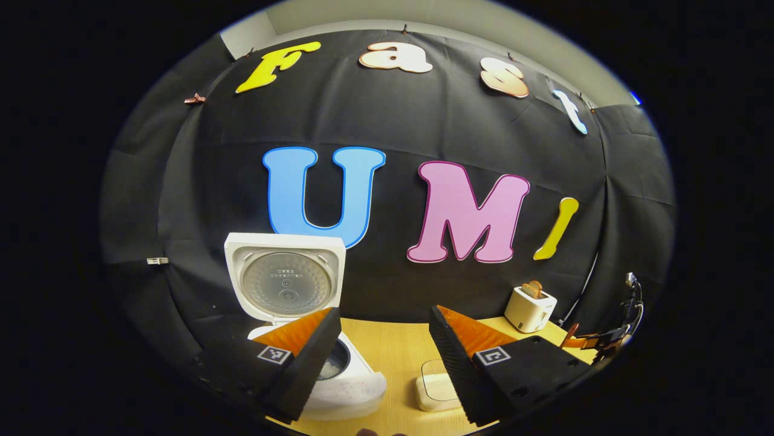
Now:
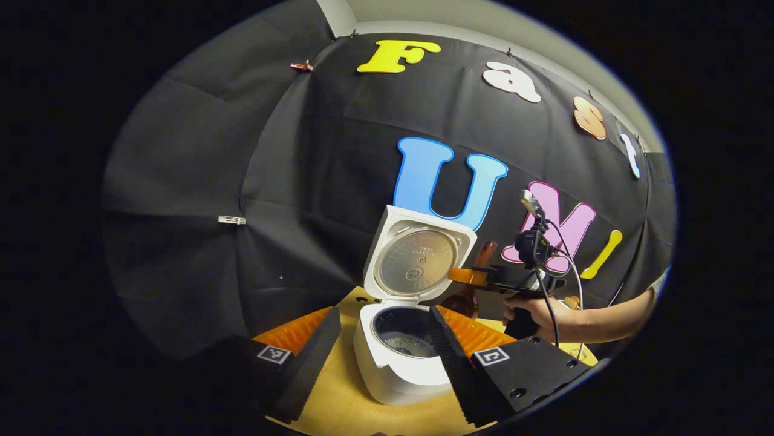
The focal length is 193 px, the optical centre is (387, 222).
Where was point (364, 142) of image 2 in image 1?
[238, 165]
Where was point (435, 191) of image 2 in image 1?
[307, 201]
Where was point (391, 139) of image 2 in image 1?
[258, 156]
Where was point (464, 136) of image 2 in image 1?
[329, 132]
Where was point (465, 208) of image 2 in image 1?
[343, 212]
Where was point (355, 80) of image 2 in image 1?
[233, 102]
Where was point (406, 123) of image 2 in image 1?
[270, 135]
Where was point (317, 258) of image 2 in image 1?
hidden
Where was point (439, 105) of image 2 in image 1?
[302, 106]
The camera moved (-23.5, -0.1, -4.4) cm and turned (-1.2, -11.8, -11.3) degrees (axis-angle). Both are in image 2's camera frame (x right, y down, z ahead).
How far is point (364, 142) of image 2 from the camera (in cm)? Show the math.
In image 1: (238, 165)
Lens distortion: too large to triangulate
Estimated depth ≈ 54.5 cm
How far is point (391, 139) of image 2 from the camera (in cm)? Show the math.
In image 1: (258, 156)
Lens distortion: too large to triangulate
Estimated depth ≈ 53.0 cm
